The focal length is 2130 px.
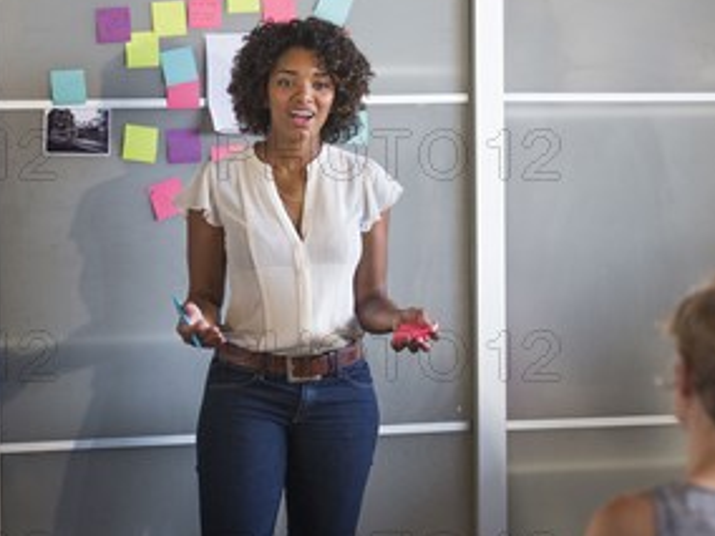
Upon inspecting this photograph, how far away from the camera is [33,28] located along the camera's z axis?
4.77 m

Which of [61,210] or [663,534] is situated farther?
[61,210]

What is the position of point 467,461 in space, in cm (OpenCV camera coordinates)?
(26, 45, 499)

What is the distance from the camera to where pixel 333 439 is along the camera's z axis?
13.9ft

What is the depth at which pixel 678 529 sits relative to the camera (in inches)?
101

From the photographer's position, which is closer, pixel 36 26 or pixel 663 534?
pixel 663 534

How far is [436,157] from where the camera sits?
194 inches

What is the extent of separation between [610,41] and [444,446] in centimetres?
103

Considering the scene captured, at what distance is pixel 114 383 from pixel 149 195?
432 mm

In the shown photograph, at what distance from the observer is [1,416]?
4.79m

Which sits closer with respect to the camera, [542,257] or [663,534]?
[663,534]

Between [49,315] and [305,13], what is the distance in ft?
2.94

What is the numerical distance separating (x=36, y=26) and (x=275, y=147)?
72 centimetres

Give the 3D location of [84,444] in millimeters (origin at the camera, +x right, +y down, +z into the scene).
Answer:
(-611, 394, 4827)

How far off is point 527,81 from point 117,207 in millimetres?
991

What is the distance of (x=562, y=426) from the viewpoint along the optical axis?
16.5 ft

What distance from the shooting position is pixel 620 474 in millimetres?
5058

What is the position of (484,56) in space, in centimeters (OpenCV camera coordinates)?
(29, -49, 490)

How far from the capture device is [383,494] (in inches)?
195

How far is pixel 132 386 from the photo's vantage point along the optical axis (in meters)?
4.85

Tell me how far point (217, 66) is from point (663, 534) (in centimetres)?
248
